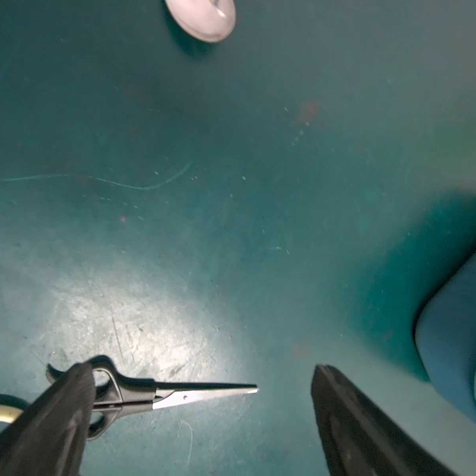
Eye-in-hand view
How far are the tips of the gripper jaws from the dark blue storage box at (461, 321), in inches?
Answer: The fingertips are 11 in from the dark blue storage box at (461, 321).
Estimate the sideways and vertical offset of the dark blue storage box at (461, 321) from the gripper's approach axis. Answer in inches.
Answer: Aligning the claw with the dark blue storage box at (461, 321) in gripper coordinates takes 9 in to the right and 4 in down.
